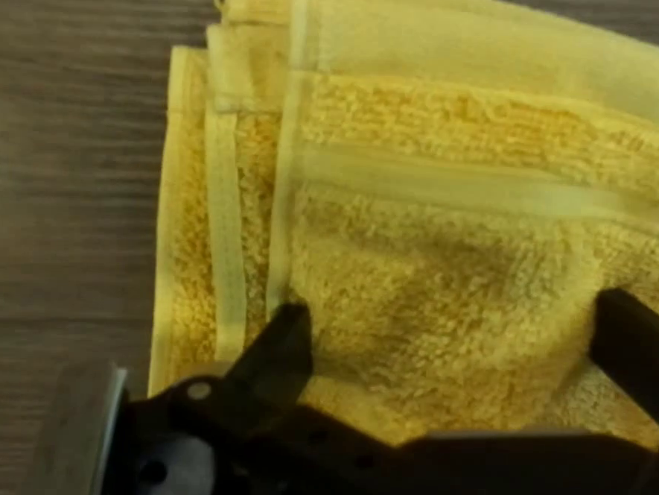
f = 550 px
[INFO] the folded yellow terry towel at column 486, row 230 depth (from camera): 13.3 cm.
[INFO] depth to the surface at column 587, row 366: 14.5 cm.
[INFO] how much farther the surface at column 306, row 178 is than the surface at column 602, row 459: 4.8 cm.
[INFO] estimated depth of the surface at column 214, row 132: 13.4 cm.
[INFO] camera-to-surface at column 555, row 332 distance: 13.9 cm.
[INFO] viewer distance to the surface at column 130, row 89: 13.5 cm.
